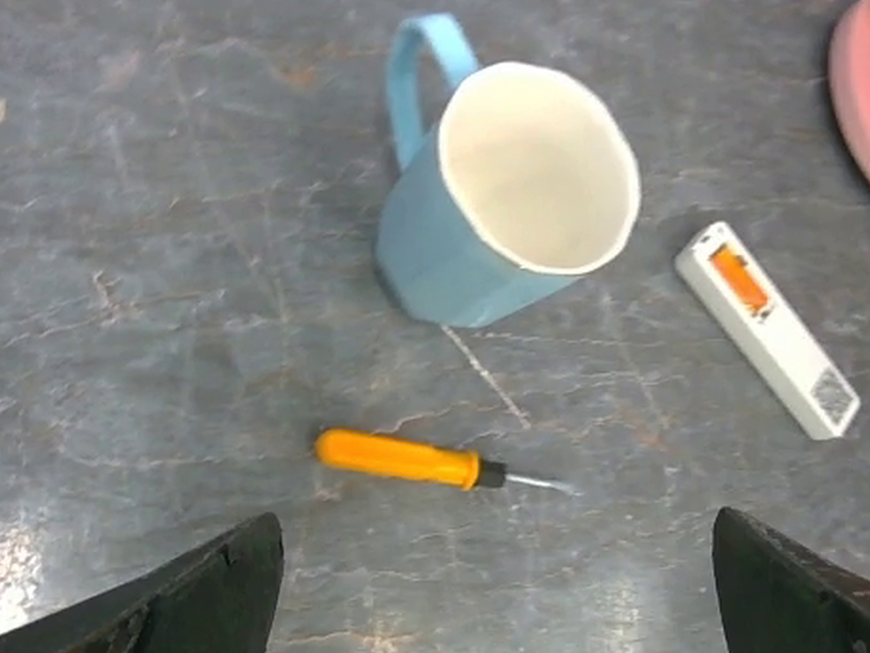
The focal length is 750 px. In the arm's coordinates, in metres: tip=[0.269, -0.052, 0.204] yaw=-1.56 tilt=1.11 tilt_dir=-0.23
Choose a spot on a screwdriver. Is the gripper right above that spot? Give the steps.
Screwdriver: at (351, 450)
Going straight down, the gripper lands at: (299, 554)
Error right in the image ≈ 0.016 m
Error up in the image ≈ 0.044 m
Image right, in the arm's axes = (cos(yaw), sin(yaw)) = (cos(-1.56), sin(-1.56)) = (0.011, -1.000)
Image up, in the arm's axes = (-sin(yaw), cos(yaw)) = (1.000, 0.011)
Move = error right × image right + error up × image up = 0.016 × (0.011, -1.000) + 0.044 × (1.000, 0.011) = (0.044, -0.016) m
New position = tip + move = (0.269, -0.052) + (0.044, -0.016) = (0.313, -0.068) m
Distance to move = √(0.044² + (-0.016)²) = 0.047 m
Lined up (within 0.02 m)? 0.047 ≥ 0.02, so no
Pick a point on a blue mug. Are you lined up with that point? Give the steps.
Blue mug: at (516, 197)
Going straight down, the gripper lands at: (299, 554)
Error right in the image ≈ 0.071 m
Error up in the image ≈ 0.149 m
Image right, in the arm's axes = (cos(yaw), sin(yaw)) = (cos(-1.56), sin(-1.56)) = (0.011, -1.000)
Image up, in the arm's axes = (-sin(yaw), cos(yaw)) = (1.000, 0.011)
Move = error right × image right + error up × image up = 0.071 × (0.011, -1.000) + 0.149 × (1.000, 0.011) = (0.150, -0.069) m
New position = tip + move = (0.269, -0.052) + (0.150, -0.069) = (0.419, -0.121) m
Distance to move = √(0.150² + (-0.069)²) = 0.165 m
Lined up (within 0.02 m)? 0.165 ≥ 0.02, so no
